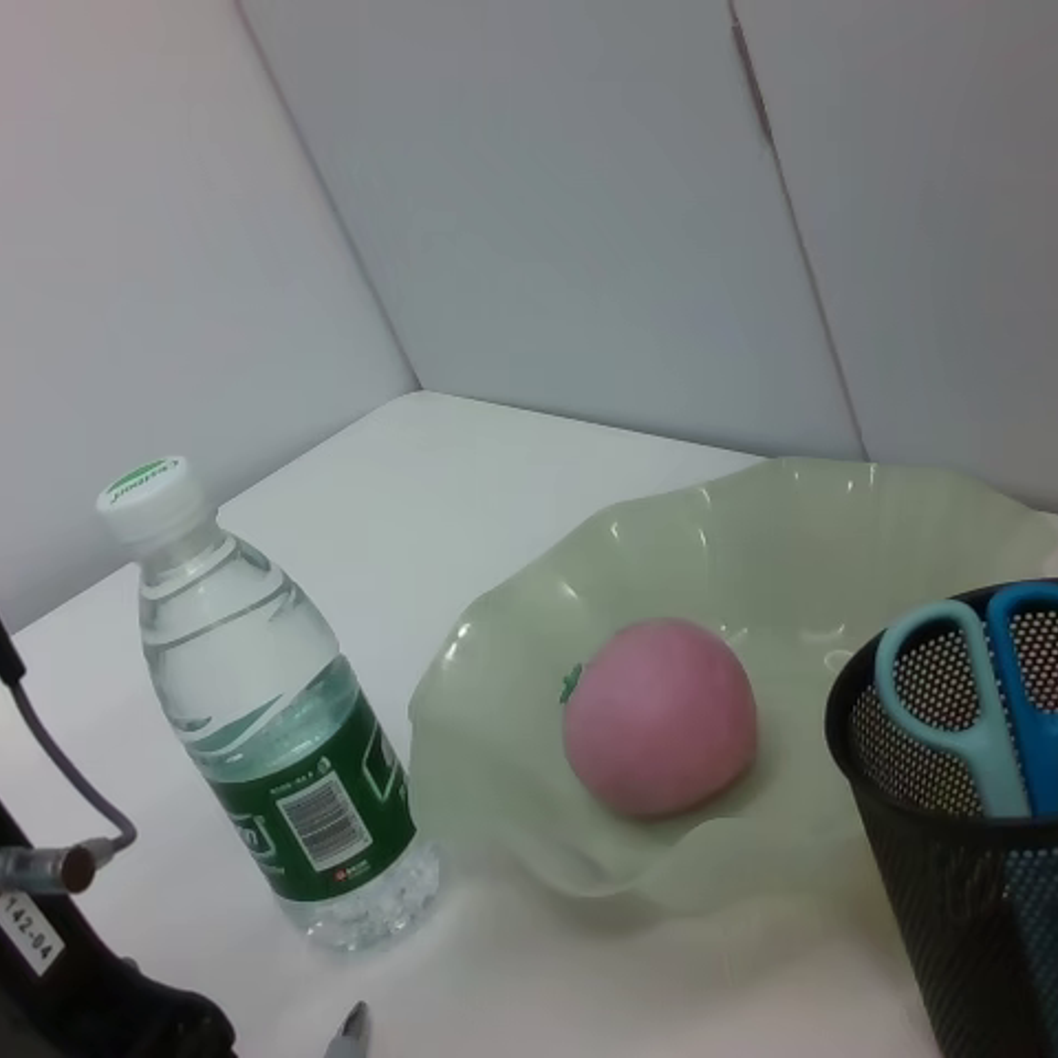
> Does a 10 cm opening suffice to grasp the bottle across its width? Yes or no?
yes
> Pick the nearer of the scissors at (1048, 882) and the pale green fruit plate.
scissors
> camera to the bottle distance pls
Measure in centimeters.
41.7
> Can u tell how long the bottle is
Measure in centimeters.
18.0
